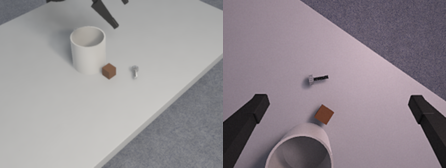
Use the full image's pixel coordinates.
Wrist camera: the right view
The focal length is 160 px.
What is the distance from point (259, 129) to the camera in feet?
0.958

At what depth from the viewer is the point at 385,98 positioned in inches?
12.52

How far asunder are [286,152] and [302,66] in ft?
0.512

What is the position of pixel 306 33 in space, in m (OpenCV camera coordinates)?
(-0.054, -0.101, 0.313)

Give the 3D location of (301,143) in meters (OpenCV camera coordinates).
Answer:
(-0.058, 0.108, 0.293)

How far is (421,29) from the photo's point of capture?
1.128 meters

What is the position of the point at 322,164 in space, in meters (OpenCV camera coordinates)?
(-0.021, 0.140, 0.280)

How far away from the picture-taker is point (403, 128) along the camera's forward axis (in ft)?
1.039

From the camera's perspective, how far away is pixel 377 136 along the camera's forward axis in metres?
0.310

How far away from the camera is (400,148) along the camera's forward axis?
1.027 ft

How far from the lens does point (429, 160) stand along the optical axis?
0.317 m

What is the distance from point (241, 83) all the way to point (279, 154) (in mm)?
143

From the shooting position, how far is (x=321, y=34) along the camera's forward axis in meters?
0.316

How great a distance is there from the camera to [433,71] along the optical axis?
3.645ft
